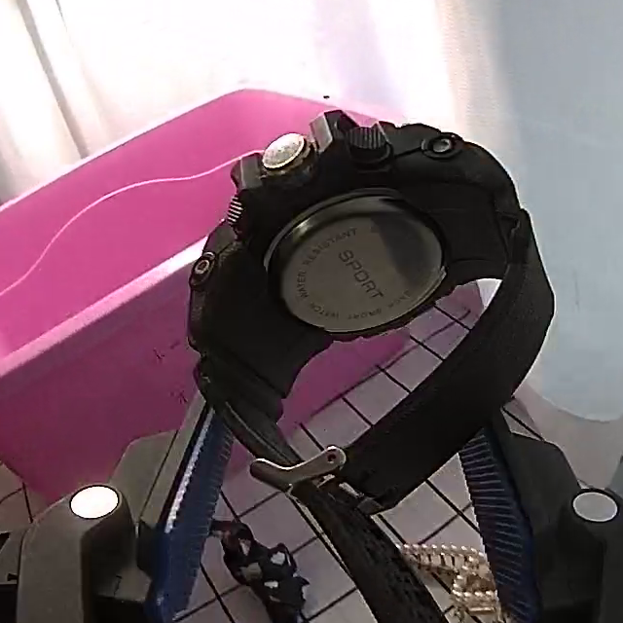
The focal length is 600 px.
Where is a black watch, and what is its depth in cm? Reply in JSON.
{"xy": [352, 227], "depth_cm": 10.5}
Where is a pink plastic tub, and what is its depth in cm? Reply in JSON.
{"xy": [60, 297], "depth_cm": 51.3}
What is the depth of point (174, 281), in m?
0.323
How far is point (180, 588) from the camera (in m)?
0.075
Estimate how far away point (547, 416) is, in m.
0.351
